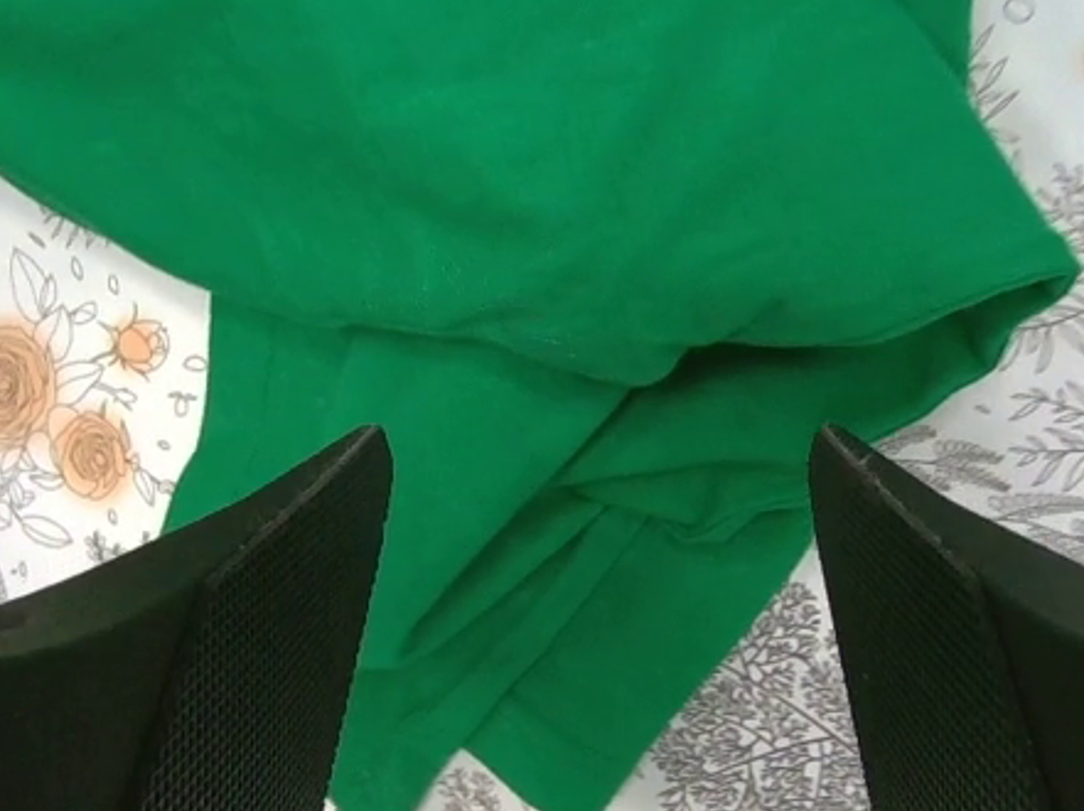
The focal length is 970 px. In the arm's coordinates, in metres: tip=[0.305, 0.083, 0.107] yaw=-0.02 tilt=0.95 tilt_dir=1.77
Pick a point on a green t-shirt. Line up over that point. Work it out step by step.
Green t-shirt: pixel (519, 57)
Going straight down, the gripper lands at: (688, 425)
Offset right in the image ≈ -0.026 m
Offset up in the image ≈ 0.073 m
Image right, in the arm's axes = (cos(yaw), sin(yaw)) = (cos(-0.02), sin(-0.02)) = (1.000, -0.020)
Image up, in the arm's axes = (-sin(yaw), cos(yaw)) = (0.020, 1.000)
Move = offset right · image right + offset up · image up = -0.026 · (1.000, -0.020) + 0.073 · (0.020, 1.000) = (-0.025, 0.074) m
Goal = tip + move = (0.305, 0.083) + (-0.025, 0.074) = (0.280, 0.157) m
Length of the move = √((-0.025)² + 0.074²) = 0.078 m
Lined up before the move (within 0.02 m)? 0.078 ≥ 0.02, so no
